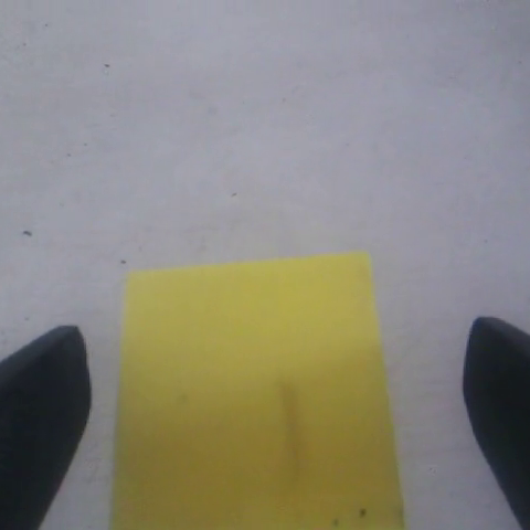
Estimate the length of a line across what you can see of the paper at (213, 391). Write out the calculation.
True size ≈ 5.9 cm
Edge pixels: (119, 391), (385, 391)
Apparent size = 385 - 119 = 266 px
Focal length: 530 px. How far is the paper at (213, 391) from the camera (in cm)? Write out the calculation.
Depth = focal length · true size / apparent size = 530 · 5.9 / 266 = 11.8 cm
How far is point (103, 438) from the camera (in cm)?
17.3
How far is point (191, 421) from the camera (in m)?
0.116
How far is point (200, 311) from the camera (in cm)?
12.6
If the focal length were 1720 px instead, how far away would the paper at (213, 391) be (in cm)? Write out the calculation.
Depth = focal length · true size / apparent size = 1720 · 5.9 / 266 = 38.2 cm
